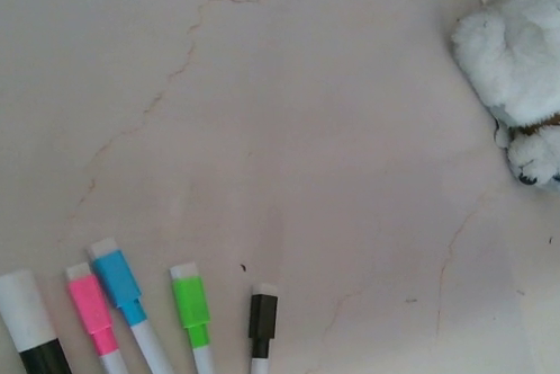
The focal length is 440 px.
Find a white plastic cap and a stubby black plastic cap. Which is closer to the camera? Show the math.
White plastic cap: at (19, 309), depth ≈ 17.4 cm
Stubby black plastic cap: at (263, 314), depth ≈ 24.4 cm
Depths: 17.4 < 24.4
Closer: white plastic cap
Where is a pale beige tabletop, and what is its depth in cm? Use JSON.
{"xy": [336, 145], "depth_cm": 32.0}
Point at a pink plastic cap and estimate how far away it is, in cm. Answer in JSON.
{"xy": [89, 301], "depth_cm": 19.0}
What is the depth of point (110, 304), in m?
0.20
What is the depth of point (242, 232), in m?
0.26
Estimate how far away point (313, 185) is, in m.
0.30
